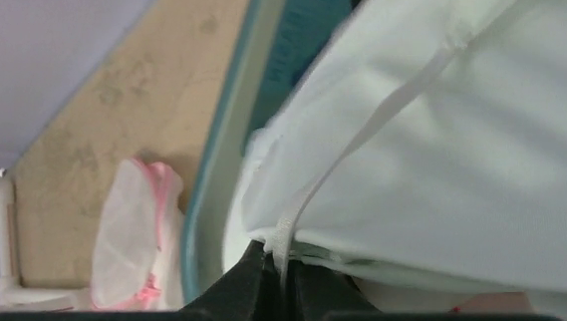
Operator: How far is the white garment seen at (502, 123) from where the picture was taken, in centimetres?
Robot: approximately 16.6 cm
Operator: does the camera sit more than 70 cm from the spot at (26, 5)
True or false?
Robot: false
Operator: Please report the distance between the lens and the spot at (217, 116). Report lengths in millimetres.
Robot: approximately 253 mm
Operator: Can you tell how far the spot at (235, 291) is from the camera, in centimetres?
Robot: approximately 8.6 cm
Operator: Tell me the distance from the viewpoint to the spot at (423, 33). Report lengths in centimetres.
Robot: approximately 17.9 cm
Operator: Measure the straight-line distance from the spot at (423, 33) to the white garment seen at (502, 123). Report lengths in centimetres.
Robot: approximately 4.8 cm
